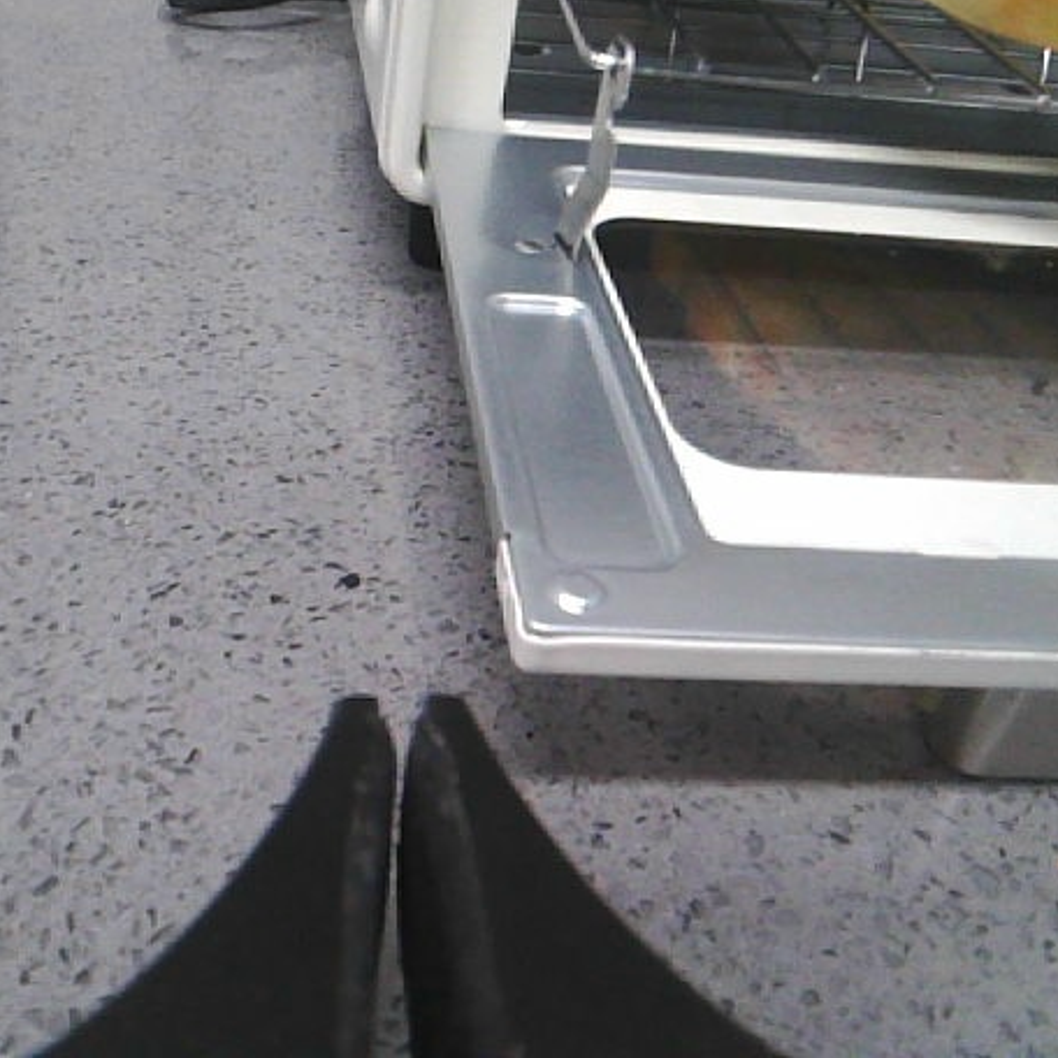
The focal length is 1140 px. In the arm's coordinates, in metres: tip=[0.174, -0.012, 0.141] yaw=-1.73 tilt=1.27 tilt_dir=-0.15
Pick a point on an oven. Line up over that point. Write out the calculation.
Oven: at (783, 476)
Where the gripper would land: (398, 989)
Error right in the image ≈ 0.060 m
Error up in the image ≈ 0.068 m
Image right, in the arm's axes = (cos(yaw), sin(yaw)) = (cos(-1.73), sin(-1.73)) = (-0.159, -0.987)
Image up, in the arm's axes = (-sin(yaw), cos(yaw)) = (0.987, -0.159)
Move = error right × image right + error up × image up = 0.060 × (-0.159, -0.987) + 0.068 × (0.987, -0.159) = (0.058, -0.070) m
Target = tip + move = (0.174, -0.012) + (0.058, -0.070) = (0.232, -0.082) m
Length of the move = √(0.058² + (-0.070)²) = 0.091 m
Lined up before moving (within 0.02 m)? 0.091 ≥ 0.02, so no
